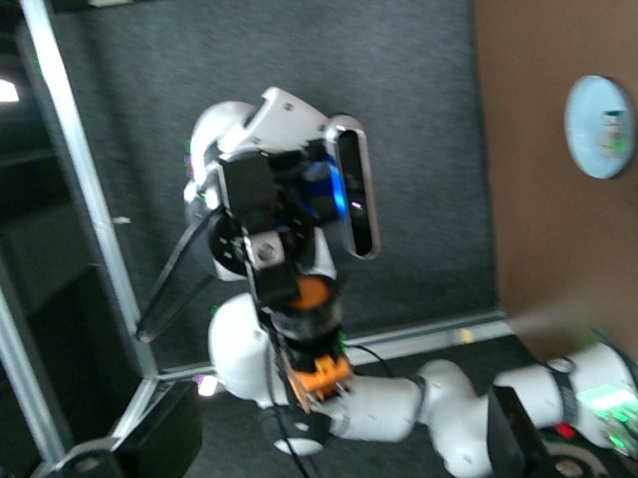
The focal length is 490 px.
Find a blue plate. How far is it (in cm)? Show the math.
Location: (599, 117)
Opposite edges: (600, 76), (600, 178)
Size in the image = 178 - 76 = 102 px
Physical size ≈ 18.2 cm
Depth = focal length * physical size / size in the image = 490 * 18.2 / 102 = 87.4 cm
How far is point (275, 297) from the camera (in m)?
0.297
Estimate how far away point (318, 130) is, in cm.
37.2
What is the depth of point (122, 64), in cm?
142.1
